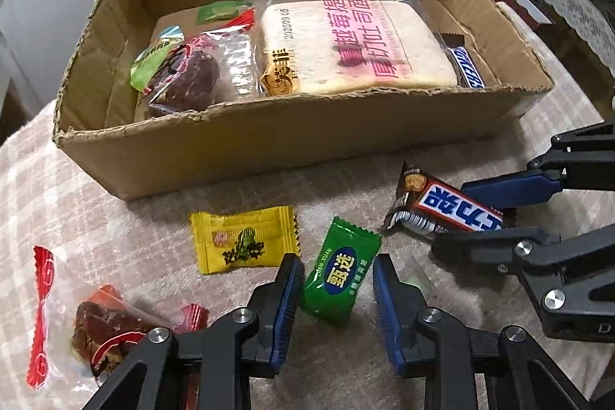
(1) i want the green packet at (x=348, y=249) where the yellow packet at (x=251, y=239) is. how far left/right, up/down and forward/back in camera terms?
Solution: Left: 4.3 cm, up: 0.6 cm and back: 1.0 cm
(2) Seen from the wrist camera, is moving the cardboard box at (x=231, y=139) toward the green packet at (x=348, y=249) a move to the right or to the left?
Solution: Right
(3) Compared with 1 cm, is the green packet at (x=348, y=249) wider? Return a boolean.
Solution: True
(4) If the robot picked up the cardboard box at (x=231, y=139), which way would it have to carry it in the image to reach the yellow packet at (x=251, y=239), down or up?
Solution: Down
